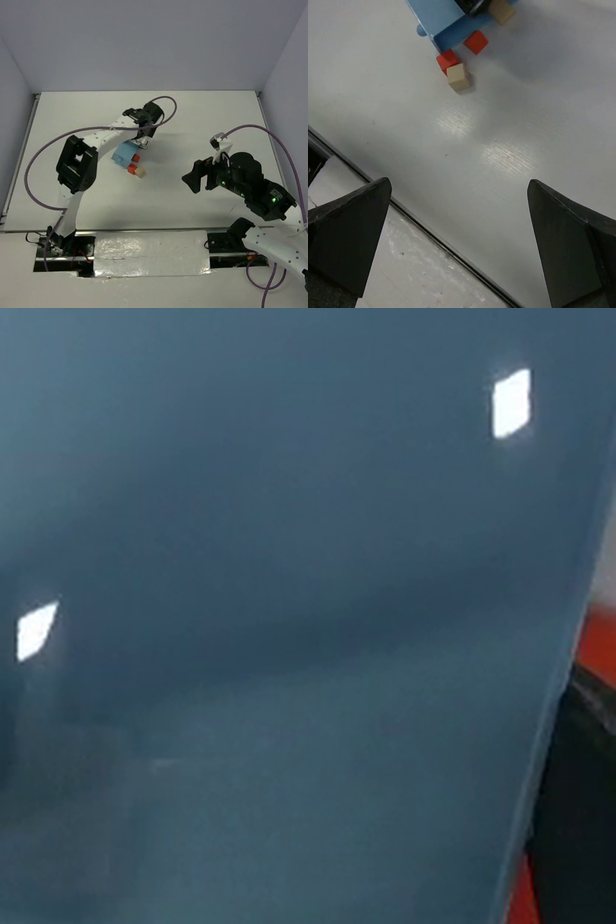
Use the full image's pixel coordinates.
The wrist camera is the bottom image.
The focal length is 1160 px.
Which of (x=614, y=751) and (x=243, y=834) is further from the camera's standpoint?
(x=243, y=834)

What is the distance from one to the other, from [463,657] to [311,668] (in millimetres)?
16

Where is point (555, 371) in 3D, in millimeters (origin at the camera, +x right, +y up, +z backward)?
(23, 23, -107)

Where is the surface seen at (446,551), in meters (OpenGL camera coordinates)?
(0.014, 0.007, -0.116)

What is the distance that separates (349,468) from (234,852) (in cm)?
4.8

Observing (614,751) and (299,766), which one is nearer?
(614,751)

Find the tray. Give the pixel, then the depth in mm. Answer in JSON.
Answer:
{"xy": [275, 409], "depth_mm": 109}

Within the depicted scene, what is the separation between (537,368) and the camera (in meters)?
0.107

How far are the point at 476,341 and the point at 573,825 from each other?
1.96 inches

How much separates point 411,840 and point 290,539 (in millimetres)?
40

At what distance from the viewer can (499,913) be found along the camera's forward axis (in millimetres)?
139

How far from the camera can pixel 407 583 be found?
0.385ft

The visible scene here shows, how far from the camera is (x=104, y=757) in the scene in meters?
0.128

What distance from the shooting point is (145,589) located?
11.8cm

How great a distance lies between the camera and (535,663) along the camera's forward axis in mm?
122

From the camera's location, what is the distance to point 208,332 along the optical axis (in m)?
0.105

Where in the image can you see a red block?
(593,659)

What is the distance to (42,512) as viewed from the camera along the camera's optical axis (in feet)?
0.373
